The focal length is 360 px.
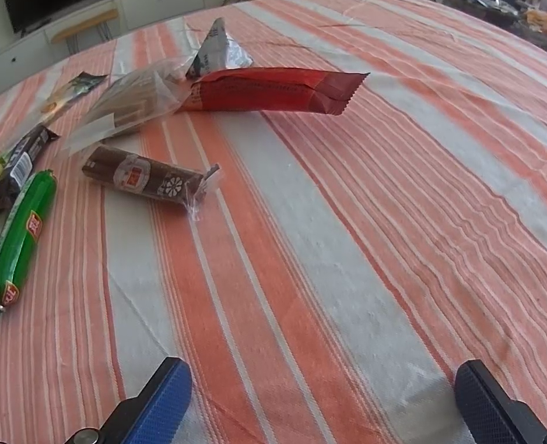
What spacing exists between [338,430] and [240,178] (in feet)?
0.421

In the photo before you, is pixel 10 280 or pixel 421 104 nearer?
pixel 10 280

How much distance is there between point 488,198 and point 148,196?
0.169 metres

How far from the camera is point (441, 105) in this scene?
0.223 meters

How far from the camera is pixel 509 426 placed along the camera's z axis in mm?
61

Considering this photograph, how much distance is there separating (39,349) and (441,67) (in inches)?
13.66

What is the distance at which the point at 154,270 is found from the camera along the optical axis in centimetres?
14.9

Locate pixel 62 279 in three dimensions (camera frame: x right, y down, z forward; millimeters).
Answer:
(-103, 24, 152)

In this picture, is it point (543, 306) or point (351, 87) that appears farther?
point (351, 87)

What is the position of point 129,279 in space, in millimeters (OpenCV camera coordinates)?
(-63, 23, 147)

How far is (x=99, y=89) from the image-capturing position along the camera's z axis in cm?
31.6

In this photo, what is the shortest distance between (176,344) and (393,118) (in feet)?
0.589

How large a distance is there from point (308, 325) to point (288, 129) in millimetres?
129

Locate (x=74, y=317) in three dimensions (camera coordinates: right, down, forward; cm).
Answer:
(-8.8, 3.8, 13.6)

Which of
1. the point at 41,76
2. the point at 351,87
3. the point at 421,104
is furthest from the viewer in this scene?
the point at 41,76

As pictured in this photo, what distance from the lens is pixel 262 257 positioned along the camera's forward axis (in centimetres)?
14.7

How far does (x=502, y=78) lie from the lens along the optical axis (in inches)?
10.32

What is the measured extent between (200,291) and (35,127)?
0.746ft

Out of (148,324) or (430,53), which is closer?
(148,324)

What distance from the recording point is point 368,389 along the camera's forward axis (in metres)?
0.103

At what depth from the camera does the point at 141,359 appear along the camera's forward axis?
0.395ft

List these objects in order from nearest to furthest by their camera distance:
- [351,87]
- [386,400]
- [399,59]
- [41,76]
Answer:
[386,400] → [351,87] → [399,59] → [41,76]

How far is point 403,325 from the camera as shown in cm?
11.8
